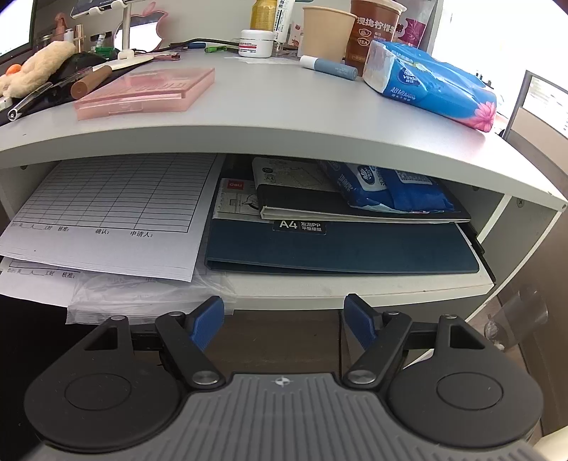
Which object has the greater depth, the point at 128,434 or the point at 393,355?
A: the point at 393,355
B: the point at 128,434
A: the point at 393,355
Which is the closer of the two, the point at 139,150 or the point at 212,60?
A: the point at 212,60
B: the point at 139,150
B: the point at 139,150
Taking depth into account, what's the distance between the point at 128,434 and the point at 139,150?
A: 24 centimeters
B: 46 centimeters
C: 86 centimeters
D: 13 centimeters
D: 13 centimeters
